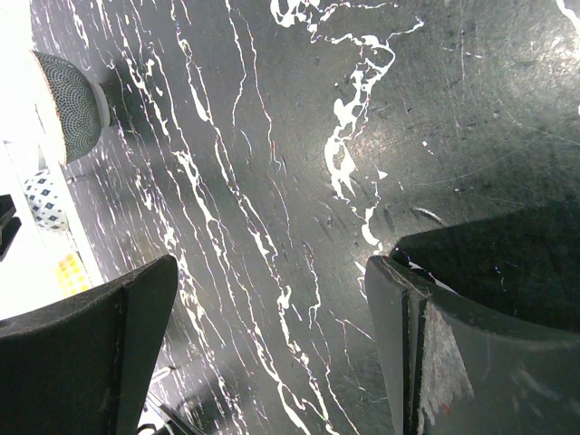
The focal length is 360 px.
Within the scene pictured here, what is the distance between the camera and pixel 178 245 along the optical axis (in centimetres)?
34.7

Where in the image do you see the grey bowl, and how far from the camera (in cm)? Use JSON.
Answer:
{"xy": [72, 104], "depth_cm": 34.3}

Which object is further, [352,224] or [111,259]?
[111,259]

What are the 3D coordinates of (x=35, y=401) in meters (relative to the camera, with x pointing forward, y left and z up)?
(0.063, 0.045, -0.032)

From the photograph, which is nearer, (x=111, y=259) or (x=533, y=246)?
(x=533, y=246)

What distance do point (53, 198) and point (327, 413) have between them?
0.491 m

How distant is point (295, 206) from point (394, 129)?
0.073 meters

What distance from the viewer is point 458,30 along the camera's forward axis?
104 mm

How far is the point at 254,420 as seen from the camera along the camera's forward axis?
13.16 inches

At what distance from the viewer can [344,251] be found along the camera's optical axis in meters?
0.170

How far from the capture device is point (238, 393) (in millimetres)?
342

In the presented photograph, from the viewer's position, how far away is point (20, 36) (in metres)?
0.625

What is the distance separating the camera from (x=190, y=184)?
28.3 cm

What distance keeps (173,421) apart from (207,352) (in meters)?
0.387

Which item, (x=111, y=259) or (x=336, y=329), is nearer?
(x=336, y=329)

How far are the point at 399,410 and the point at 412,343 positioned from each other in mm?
27

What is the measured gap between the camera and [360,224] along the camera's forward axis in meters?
0.157

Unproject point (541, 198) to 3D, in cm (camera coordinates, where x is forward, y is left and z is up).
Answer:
(10.1, -7.2, 0.7)
